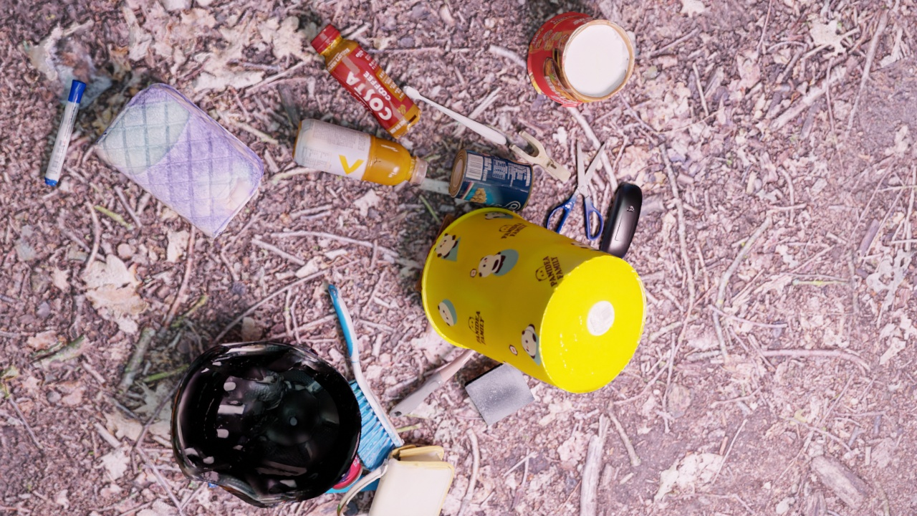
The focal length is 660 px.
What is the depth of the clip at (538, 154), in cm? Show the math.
Edge pixels: (513, 144), (567, 181)
True span across the line of sight ~ 10.2 cm
Span in the image = sqrt((567 - 513)**2 + (181 - 144)**2) = 65 px
Distance from the camera = focal length * true span / span in the image = 660 * 10.2 / 65 = 103.6 cm
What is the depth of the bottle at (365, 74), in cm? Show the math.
Edge pixels: (318, 33), (410, 128)
True span across the line of sight ~ 18.5 cm
Span in the image = sqrt((410 - 318)**2 + (128 - 33)**2) = 132 px
Distance from the camera = focal length * true span / span in the image = 660 * 18.5 / 132 = 92.5 cm
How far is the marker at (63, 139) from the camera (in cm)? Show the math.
Edge pixels: (80, 80), (49, 185)
True span across the line of sight ~ 14.5 cm
Span in the image = sqrt((80 - 49)**2 + (185 - 80)**2) = 109 px
Distance from the camera = focal length * true span / span in the image = 660 * 14.5 / 109 = 87.8 cm
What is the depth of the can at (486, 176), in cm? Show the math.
Edge pixels: (451, 170), (532, 189)
True span across the line of sight ~ 12.4 cm
Span in the image = sqrt((532 - 451)**2 + (189 - 170)**2) = 83 px
Distance from the camera = focal length * true span / span in the image = 660 * 12.4 / 83 = 98.6 cm
